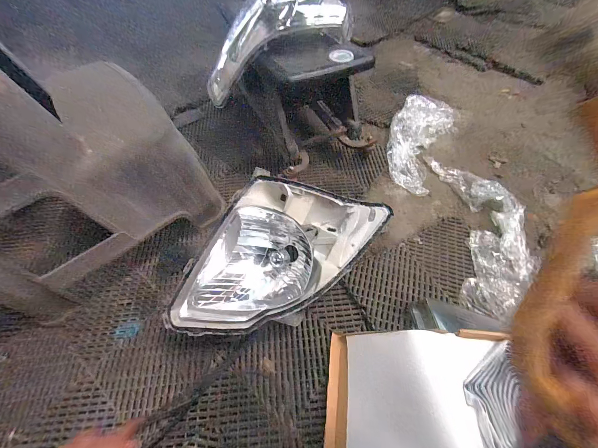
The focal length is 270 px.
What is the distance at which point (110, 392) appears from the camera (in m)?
0.544

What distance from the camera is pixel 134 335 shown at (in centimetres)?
60.7

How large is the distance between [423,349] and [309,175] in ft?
1.772

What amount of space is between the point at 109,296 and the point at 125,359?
14.8 cm

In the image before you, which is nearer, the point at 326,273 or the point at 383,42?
the point at 326,273

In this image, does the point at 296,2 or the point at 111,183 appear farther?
the point at 296,2

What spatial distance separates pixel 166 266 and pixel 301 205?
390 millimetres

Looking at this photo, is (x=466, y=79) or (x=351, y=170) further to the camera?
(x=466, y=79)

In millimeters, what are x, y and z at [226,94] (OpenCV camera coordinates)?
(-179, -318, 656)

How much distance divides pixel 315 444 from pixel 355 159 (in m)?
0.736

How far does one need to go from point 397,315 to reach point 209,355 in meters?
0.430

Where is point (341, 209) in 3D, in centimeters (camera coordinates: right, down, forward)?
(9.7, -3.2, 60.7)

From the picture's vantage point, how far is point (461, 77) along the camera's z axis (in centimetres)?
104.1

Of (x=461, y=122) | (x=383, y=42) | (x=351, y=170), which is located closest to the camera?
(x=351, y=170)

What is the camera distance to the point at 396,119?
2.970 ft

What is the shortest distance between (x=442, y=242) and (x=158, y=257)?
74.8 cm

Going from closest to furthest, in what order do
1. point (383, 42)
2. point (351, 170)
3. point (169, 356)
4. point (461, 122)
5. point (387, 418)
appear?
1. point (387, 418)
2. point (169, 356)
3. point (351, 170)
4. point (461, 122)
5. point (383, 42)

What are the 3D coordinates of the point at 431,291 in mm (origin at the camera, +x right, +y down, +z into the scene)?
(320, 163, 645)

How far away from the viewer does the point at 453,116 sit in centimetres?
94.3

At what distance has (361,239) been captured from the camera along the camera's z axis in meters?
0.617

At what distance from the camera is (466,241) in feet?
2.333

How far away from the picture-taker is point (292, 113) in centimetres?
70.8

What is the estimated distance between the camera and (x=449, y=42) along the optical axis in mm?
1162
